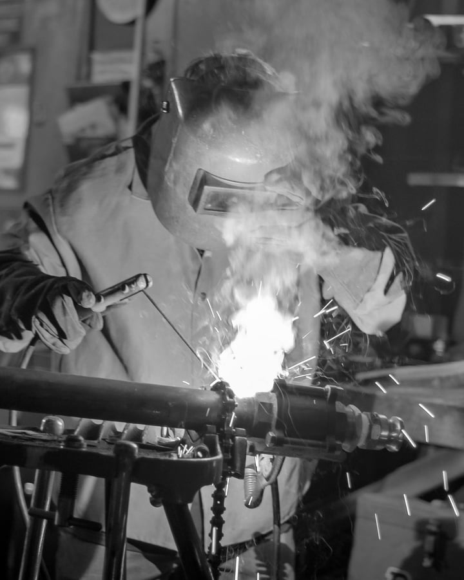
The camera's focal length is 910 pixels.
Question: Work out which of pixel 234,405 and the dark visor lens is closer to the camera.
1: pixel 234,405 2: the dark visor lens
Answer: 1

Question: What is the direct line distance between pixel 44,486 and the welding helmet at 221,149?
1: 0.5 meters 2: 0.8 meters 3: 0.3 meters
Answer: 1

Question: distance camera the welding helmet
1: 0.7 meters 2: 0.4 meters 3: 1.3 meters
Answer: 3

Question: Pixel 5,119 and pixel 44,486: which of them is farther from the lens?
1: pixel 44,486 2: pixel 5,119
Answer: 2

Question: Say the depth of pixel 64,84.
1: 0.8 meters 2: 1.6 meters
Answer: 2

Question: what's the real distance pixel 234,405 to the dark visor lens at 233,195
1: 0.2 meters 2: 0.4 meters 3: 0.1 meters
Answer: 2

